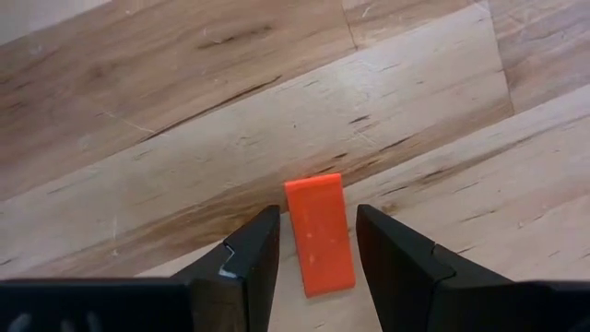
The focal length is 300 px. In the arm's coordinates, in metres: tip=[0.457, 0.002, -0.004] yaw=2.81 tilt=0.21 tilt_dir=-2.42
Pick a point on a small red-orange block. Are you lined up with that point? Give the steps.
Small red-orange block: at (320, 234)
Going straight down, the gripper lands at: (322, 217)
Gap right in the picture ≈ -0.001 m
Gap up in the picture ≈ -0.007 m
Picture right, in the arm's axes = (cos(yaw), sin(yaw)) = (cos(2.81), sin(2.81)) = (-0.946, 0.326)
Picture up, in the arm's axes = (-sin(yaw), cos(yaw)) = (-0.326, -0.946)
Move = gap right · picture right + gap up · picture up = -0.001 · (-0.946, 0.326) + (-0.007) · (-0.326, -0.946) = (0.003, 0.006) m
Target = tip + move = (0.457, 0.002) + (0.003, 0.006) = (0.460, 0.008) m
Length of the move = √(0.003² + 0.006²) = 0.007 m
Lined up (within 0.02 m)? 0.007 < 0.02, so yes
